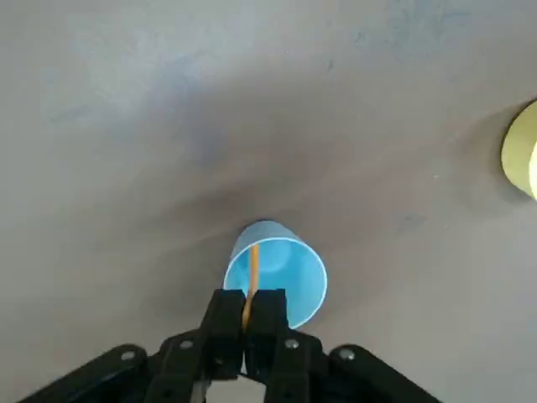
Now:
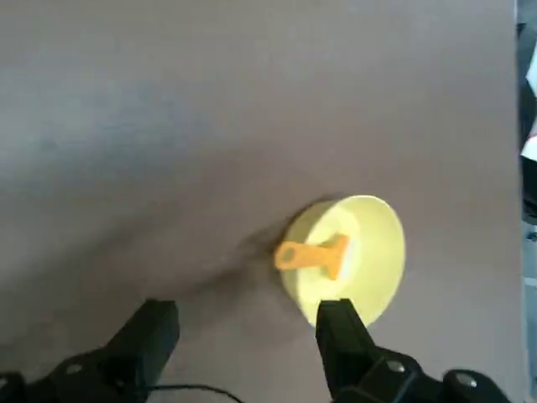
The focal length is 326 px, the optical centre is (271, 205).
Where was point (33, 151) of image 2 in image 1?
[355, 38]
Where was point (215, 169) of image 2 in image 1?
[469, 56]
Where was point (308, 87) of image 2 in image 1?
out of view
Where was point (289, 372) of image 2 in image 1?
[486, 241]
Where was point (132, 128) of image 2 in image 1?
[417, 19]
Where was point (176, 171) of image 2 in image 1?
[440, 57]
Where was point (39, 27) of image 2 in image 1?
out of view
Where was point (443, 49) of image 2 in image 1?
out of view
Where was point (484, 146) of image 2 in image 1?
out of view
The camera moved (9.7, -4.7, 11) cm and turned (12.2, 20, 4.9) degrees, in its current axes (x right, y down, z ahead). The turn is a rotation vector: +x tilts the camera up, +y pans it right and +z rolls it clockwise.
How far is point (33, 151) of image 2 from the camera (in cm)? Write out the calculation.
Match in image 1: (355, 38)
Lens distortion: small
Corrected for the turn = (355, 38) rotated by (-12.2, -20, -4.9) degrees = (227, 120)
Parallax in x = 227 − 33 = 194 px
Pixels from centre = 227 − 271 = -44 px
Depth = (focal length × move right − pixels from centre × move ahead) ÷ parallax = (326 × 9.7 − (-44) × 11) ÷ 194 = (3162.2 − (-484)) ÷ 194 = 3646.2 ÷ 194 = 18.8 cm
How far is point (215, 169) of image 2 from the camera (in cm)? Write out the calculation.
Match in image 1: (469, 56)
Lens distortion: small
Corrected for the turn = (469, 56) rotated by (-12.2, -20, -4.9) degrees = (320, 138)
Parallax in x = 320 − 215 = 105 px
Pixels from centre = 320 − 271 = 49 px
Depth = (focal length × move right − pixels from centre × move ahead) ÷ parallax = (326 × 9.7 − 49 × 11) ÷ 105 = (3162.2 − 539) ÷ 105 = 2623.2 ÷ 105 = 25.0 cm
